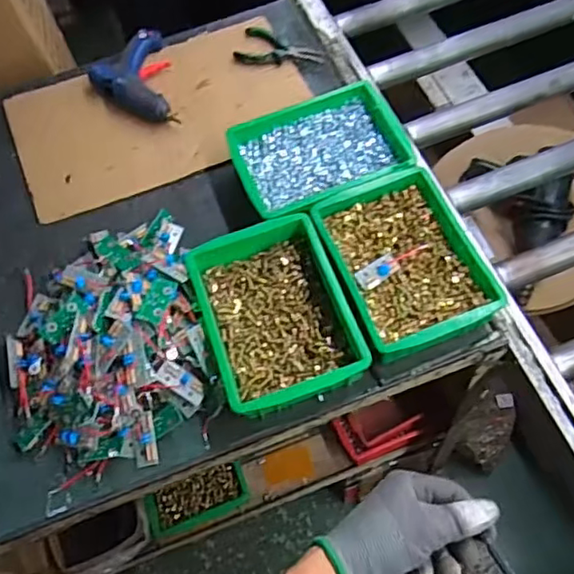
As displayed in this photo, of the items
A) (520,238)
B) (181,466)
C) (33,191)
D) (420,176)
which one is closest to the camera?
(181,466)

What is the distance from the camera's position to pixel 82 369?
2.452 ft

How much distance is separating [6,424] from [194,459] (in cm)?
26.1

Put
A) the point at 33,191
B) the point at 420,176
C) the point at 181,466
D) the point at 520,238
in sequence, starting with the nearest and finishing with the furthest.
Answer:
the point at 181,466, the point at 420,176, the point at 33,191, the point at 520,238

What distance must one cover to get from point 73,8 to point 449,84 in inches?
56.19

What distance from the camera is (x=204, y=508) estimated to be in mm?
1072

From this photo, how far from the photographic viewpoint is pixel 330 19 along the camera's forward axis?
1.096 m

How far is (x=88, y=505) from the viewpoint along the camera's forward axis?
743mm

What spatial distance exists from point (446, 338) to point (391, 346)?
0.078 m

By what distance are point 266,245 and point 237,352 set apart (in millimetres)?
157

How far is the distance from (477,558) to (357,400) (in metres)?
0.776

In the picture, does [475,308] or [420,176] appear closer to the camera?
[475,308]

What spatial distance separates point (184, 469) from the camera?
75.1cm

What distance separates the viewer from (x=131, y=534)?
1.013 meters

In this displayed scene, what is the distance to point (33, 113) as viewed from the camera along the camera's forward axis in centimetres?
101.2

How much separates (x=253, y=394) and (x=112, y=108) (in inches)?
21.85

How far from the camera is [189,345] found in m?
0.775

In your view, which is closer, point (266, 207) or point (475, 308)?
point (475, 308)

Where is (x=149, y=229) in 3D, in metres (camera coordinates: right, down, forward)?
(-0.200, -0.084, 0.871)

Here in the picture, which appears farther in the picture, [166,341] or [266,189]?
[266,189]

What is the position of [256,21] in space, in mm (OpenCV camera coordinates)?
(-54, -467, 1056)

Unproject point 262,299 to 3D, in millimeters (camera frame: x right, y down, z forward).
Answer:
(-34, 17, 827)

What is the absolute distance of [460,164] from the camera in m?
1.177
